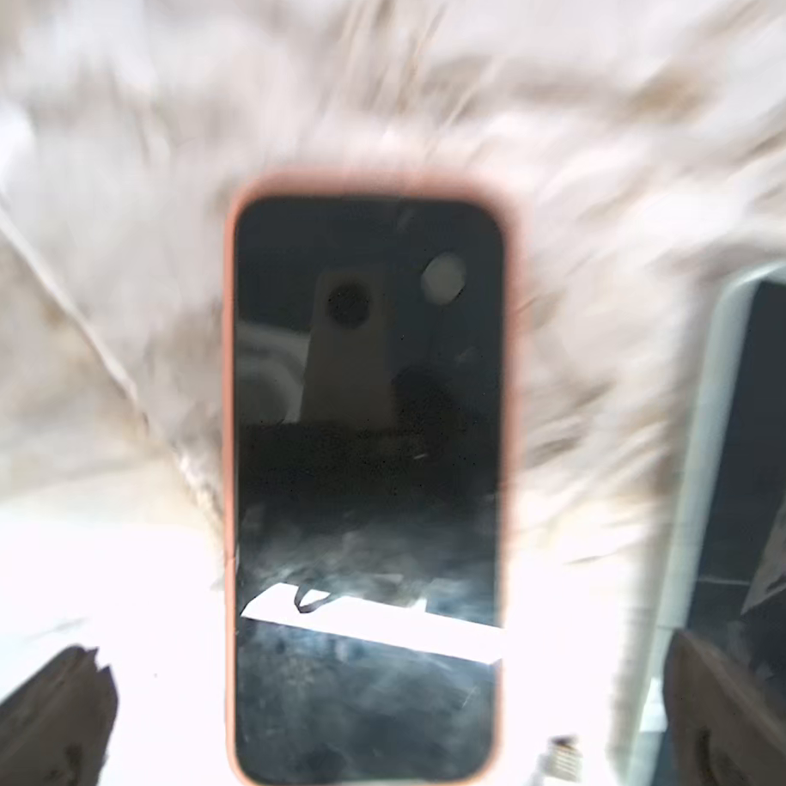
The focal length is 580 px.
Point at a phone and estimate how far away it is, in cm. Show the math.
Location: (365, 267)
Edges: (226, 483), (507, 483)
Span in pixels = 507 − 226 = 281 px
Physical span ≈ 7.0 cm
Depth = focal length × physical span ÷ span in pixels = 580 × 7.0 ÷ 281 = 14.4 cm
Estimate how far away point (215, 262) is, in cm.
15.0
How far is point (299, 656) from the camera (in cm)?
14.6
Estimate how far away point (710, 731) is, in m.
0.081
